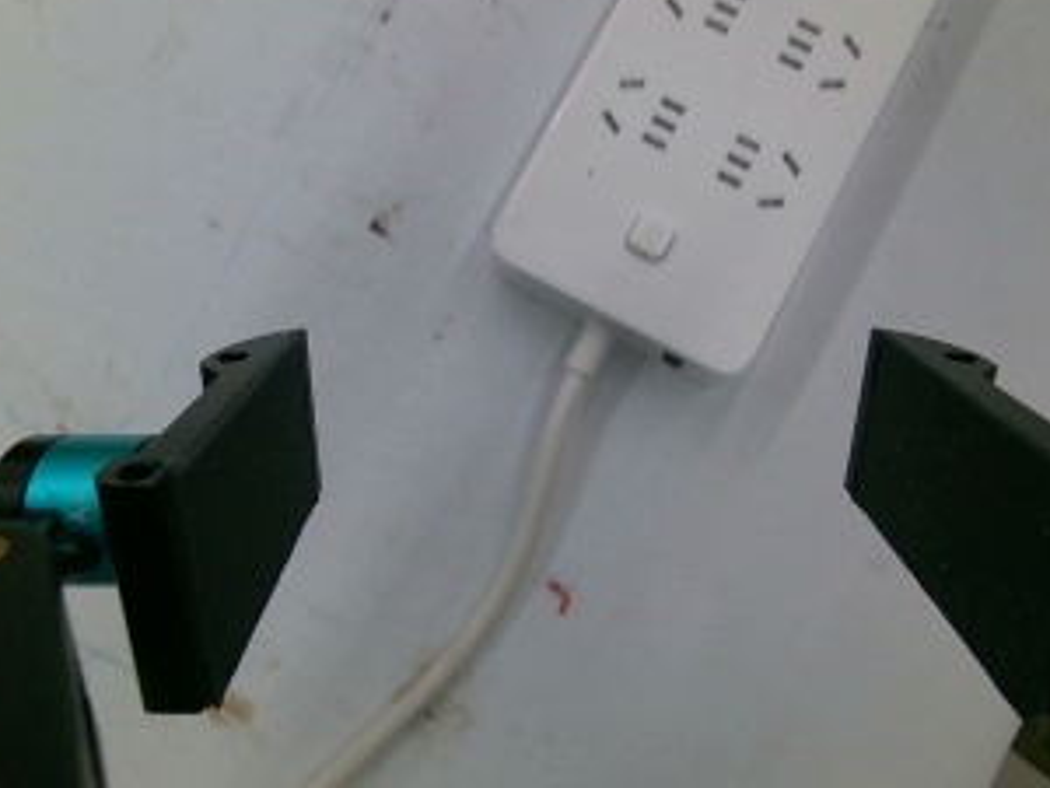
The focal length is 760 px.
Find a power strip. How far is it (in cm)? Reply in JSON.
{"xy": [673, 190], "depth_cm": 22.8}
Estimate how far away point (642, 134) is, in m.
0.230
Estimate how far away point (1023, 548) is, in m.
0.077
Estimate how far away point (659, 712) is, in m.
0.240
